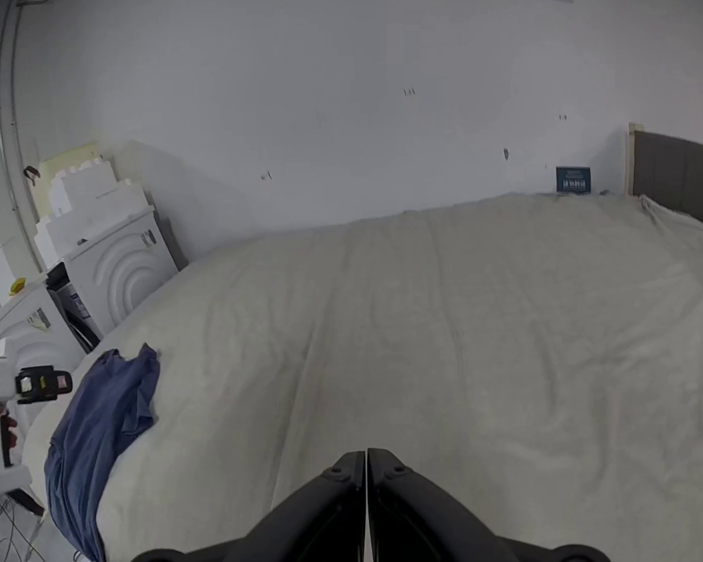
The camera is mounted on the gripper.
From where the picture was taken, the surface at x=277, y=349 is about 472 mm away.
From the lens, the surface at x=563, y=329 is about 346 mm away.
The scene depth at the surface at x=364, y=111 is 1026 mm.
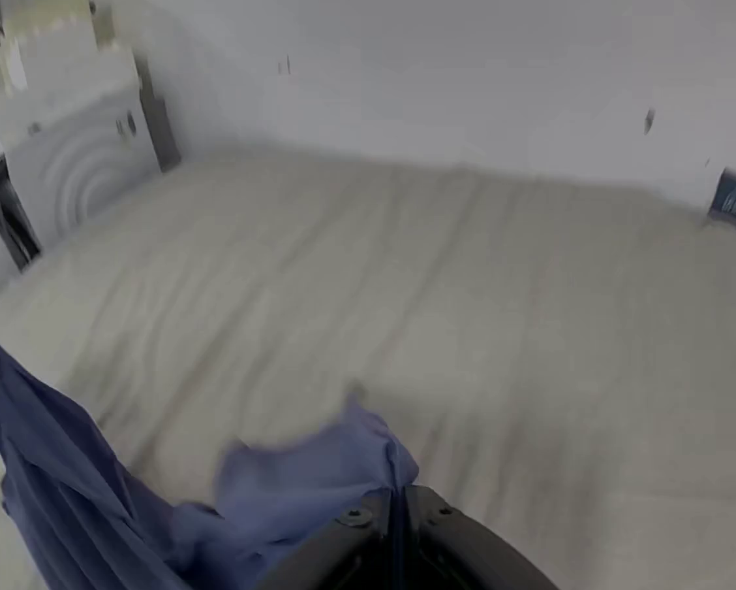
From where the picture was taken, the surface at x=578, y=183 is about 815 mm away.
From the lens, the surface at x=368, y=25 is about 818 mm away.
The scene depth at the surface at x=492, y=524 is 259 mm.
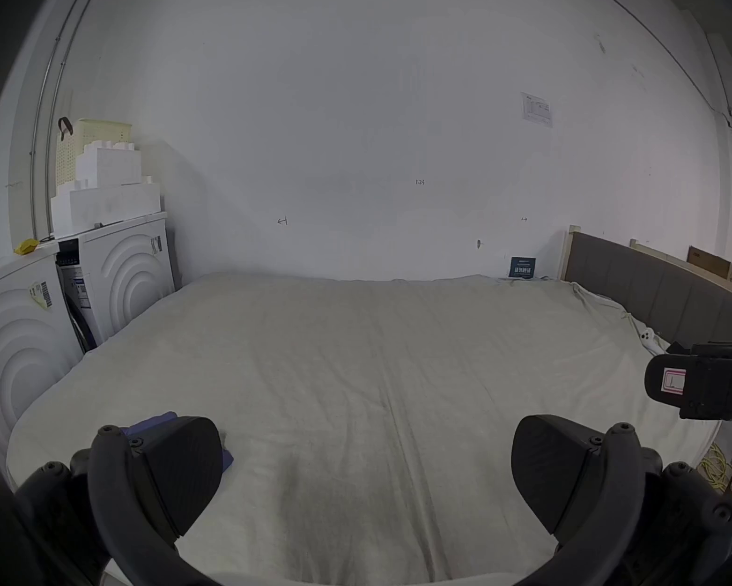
From where the picture was taken, the surface at x=207, y=97 is about 934 mm away.
From the lens, the surface at x=317, y=119 is about 1041 mm away.
The scene depth at the surface at x=393, y=254 is 1288 mm.
